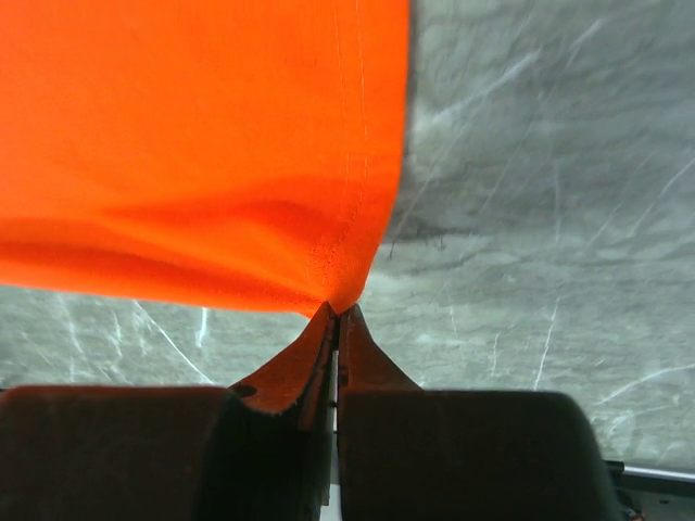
- the orange t-shirt seen at 196,141 z-depth: 14.0 cm
- depth at the point at 383,103: 12.3 cm
- camera range to the point at 657,229: 14.2 cm
- farther item, the point at 644,233 vs the point at 596,416: the point at 596,416
- depth of the point at 205,369: 27.4 cm
- viewer distance to the point at 24,244: 19.7 cm
